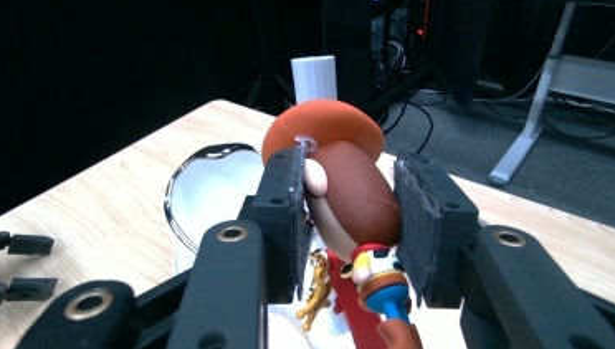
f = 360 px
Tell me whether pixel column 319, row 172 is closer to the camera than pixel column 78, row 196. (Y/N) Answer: Y
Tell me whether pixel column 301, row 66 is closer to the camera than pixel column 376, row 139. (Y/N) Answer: N
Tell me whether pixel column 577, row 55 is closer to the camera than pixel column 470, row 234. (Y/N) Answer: N
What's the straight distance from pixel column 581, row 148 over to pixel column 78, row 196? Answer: 173.5 centimeters
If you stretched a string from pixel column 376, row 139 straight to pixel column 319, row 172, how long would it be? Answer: 4.1 centimeters
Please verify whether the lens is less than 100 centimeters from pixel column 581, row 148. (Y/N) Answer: N
